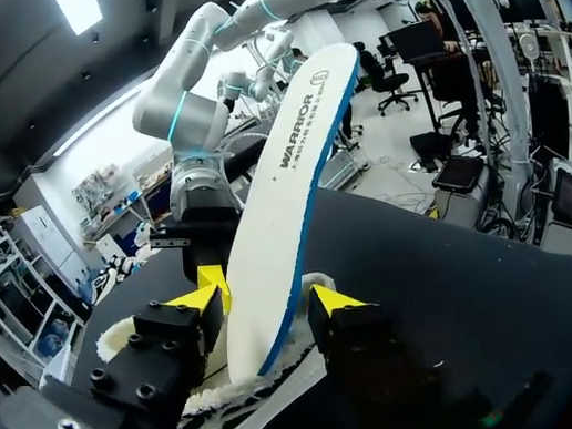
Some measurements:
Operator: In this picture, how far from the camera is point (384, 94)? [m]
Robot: 3.625
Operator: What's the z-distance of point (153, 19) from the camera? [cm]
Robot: 230.8
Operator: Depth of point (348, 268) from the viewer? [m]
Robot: 0.239
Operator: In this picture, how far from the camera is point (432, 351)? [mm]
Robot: 124
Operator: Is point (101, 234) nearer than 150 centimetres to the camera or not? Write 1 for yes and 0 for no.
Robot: 0
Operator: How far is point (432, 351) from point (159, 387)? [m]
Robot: 0.171
